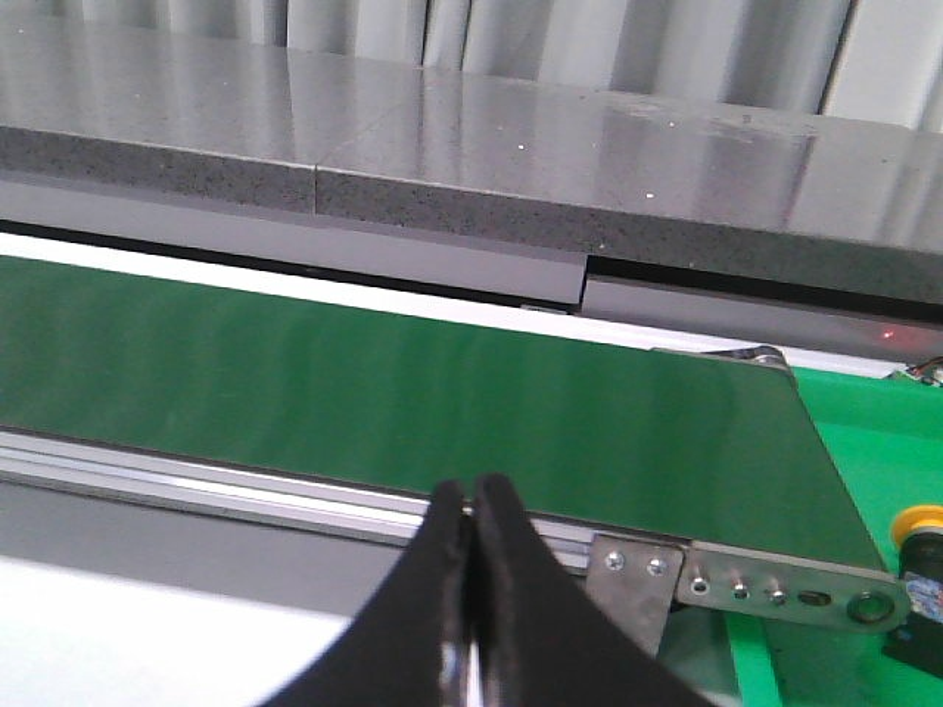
the steel bracket overall length: 83 mm
the bright green bin range from camera: 427 mm
straight-line distance the bright green bin at (x=870, y=488) to the steel bracket at (x=766, y=591): 201 mm
